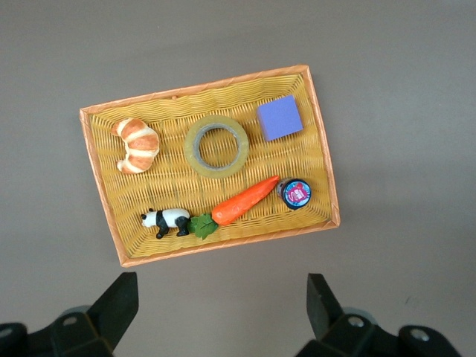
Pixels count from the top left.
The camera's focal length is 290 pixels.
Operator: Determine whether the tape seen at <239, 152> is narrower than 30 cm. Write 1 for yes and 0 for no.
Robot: 1
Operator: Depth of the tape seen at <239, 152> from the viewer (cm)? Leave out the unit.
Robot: 49.9
